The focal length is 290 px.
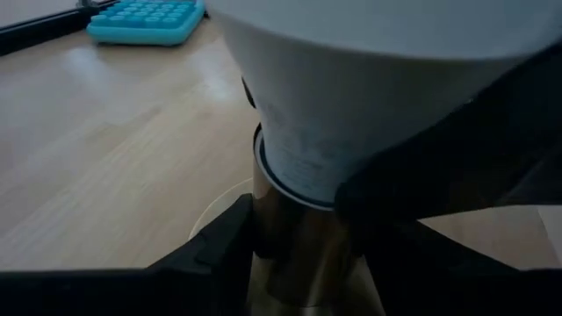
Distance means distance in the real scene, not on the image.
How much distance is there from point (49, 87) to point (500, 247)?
0.348 metres

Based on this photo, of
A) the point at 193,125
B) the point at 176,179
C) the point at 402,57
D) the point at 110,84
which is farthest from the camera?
the point at 110,84

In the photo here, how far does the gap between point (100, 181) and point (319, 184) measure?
154 mm

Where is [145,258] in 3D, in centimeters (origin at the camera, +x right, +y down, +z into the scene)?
(-6.4, 4.5, 13.1)

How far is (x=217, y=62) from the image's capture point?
0.295 metres

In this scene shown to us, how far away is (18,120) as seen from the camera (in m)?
0.210

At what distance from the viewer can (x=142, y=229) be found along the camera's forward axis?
143 mm

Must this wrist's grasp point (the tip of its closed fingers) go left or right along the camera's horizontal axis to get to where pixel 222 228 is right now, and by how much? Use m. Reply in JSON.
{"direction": "left", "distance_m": 0.026}

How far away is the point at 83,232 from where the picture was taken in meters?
0.141

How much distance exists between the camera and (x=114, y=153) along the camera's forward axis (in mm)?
186

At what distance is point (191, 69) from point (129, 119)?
0.304 feet

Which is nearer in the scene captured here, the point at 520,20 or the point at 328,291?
the point at 520,20

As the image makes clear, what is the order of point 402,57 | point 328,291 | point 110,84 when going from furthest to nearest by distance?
point 110,84
point 328,291
point 402,57

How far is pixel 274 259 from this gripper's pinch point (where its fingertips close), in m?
0.027

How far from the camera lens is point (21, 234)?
13.9 centimetres

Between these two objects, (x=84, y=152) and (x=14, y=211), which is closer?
(x=14, y=211)

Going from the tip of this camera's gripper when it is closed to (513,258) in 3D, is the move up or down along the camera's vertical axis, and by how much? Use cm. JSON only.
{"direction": "down", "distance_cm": 2.7}

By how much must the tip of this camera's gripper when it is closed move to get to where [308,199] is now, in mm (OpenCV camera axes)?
(-4, -10, -40)

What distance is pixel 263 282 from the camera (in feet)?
0.334

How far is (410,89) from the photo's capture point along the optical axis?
0.145ft

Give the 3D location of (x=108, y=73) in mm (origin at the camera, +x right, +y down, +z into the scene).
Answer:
(-169, -85, 272)

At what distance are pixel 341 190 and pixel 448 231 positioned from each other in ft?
0.358

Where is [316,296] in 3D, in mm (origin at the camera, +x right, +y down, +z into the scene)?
(11, 46, 97)

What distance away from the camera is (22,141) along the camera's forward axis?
192 mm

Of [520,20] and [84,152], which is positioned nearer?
[520,20]

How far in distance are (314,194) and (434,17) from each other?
4.2 centimetres

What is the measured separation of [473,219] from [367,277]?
0.078 meters
